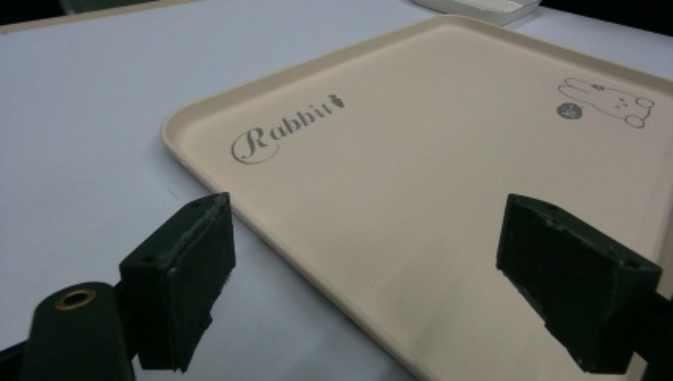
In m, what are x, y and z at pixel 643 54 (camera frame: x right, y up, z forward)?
(0.356, 0.158, 0.397)

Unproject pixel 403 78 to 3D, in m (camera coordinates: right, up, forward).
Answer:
(0.059, 0.099, 0.305)

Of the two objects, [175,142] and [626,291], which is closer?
[626,291]

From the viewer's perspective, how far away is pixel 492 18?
425 millimetres

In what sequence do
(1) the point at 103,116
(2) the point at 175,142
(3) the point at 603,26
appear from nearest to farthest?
(2) the point at 175,142
(1) the point at 103,116
(3) the point at 603,26

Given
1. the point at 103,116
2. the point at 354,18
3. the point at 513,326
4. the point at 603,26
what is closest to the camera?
the point at 513,326

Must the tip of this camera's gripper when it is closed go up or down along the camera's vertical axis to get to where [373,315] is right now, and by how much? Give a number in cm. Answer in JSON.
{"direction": "down", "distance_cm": 4.6}

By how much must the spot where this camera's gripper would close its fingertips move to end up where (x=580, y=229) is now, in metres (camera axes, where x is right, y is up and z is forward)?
(0.044, -0.001, -0.038)

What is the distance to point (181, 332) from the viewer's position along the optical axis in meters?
0.068

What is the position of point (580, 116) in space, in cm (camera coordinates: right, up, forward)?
(19.8, 6.0, 27.9)

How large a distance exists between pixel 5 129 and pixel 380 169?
0.797 feet

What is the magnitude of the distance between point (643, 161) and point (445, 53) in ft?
0.637

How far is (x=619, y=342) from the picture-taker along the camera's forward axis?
0.067 metres

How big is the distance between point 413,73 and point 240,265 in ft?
0.775

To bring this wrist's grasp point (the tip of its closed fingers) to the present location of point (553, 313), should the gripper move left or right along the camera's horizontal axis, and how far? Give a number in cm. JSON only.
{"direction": "right", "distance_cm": 4.0}

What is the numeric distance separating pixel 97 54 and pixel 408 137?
0.282 m

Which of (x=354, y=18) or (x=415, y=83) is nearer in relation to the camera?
(x=415, y=83)

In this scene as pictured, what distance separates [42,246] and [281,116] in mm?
154

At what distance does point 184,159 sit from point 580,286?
0.628 feet

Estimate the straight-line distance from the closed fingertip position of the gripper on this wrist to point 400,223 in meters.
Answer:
0.077

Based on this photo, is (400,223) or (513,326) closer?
(513,326)

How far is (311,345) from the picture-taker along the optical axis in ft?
0.458

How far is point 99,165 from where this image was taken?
20.5 cm

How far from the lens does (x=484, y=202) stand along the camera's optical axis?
0.661 ft

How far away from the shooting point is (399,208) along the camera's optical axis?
7.61 inches

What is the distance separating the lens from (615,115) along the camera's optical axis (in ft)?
0.935

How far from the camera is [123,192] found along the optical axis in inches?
7.55
